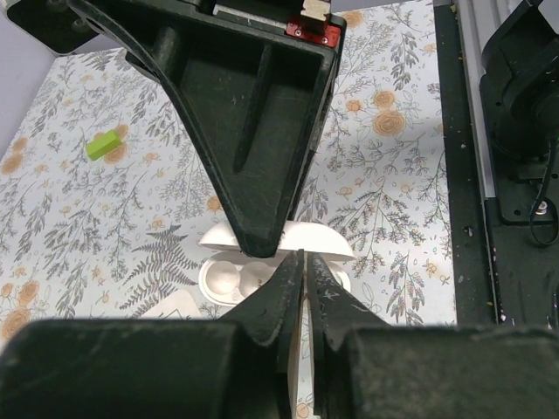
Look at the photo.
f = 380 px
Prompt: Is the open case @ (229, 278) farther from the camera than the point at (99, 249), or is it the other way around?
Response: point at (99, 249)

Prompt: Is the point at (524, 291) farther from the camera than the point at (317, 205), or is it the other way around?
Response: point at (317, 205)

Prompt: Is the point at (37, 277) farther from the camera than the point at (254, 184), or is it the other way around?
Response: point at (37, 277)

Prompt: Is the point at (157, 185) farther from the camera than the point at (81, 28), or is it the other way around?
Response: point at (157, 185)

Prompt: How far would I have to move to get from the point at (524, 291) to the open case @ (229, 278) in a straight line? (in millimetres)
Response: 298

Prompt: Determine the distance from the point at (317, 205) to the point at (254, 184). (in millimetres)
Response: 296

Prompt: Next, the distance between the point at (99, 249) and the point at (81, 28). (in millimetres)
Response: 364

